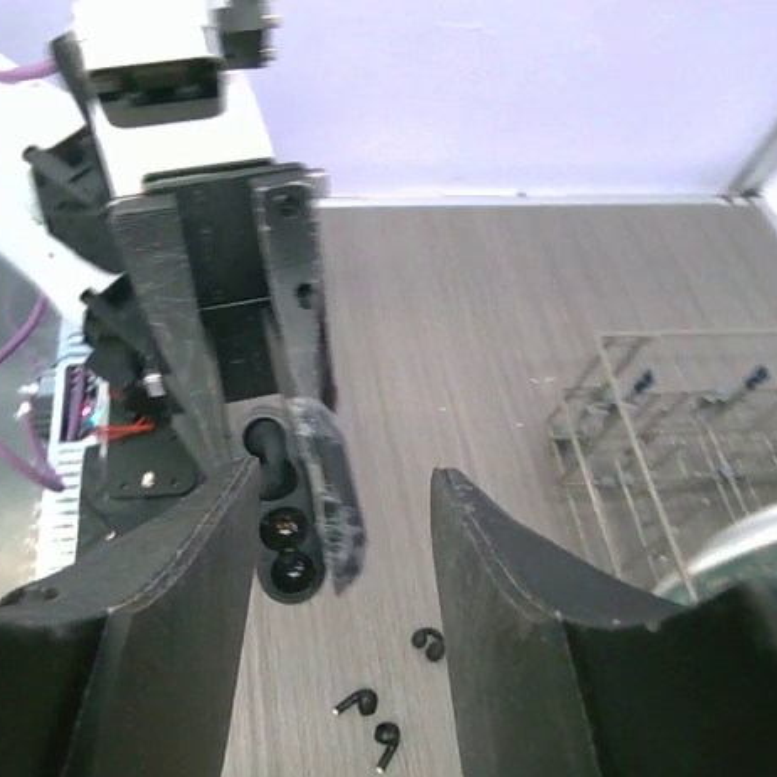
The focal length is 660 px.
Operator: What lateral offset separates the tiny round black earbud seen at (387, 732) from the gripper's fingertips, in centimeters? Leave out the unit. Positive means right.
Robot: 2.6
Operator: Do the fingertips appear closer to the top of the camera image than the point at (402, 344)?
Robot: no
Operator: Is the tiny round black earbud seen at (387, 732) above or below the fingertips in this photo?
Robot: below
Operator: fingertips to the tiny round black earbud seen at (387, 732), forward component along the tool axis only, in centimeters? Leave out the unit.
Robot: 3.4
